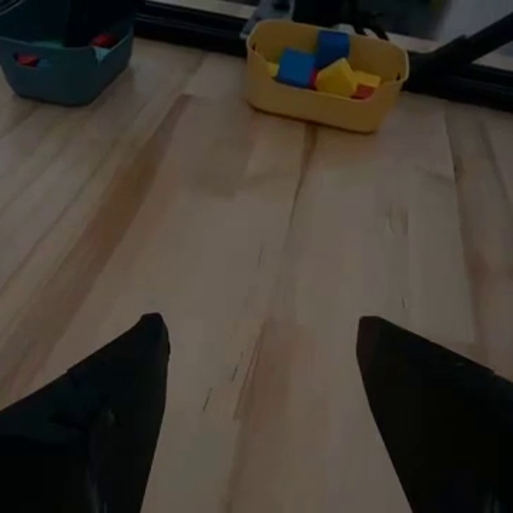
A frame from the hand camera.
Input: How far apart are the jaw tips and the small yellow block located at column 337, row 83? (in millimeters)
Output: 392 mm
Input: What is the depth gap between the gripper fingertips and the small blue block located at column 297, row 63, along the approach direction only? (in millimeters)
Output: 372 mm
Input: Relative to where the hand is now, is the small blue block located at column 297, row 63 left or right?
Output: Right
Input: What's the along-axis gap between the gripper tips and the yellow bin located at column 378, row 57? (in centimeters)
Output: 41.2 cm
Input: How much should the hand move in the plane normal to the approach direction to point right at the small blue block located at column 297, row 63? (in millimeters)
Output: 53 mm right; 82 mm up
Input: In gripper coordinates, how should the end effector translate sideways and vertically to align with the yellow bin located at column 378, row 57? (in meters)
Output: 0.140 m right; 0.091 m up
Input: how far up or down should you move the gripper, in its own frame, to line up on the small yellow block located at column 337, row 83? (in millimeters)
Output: 65 mm up
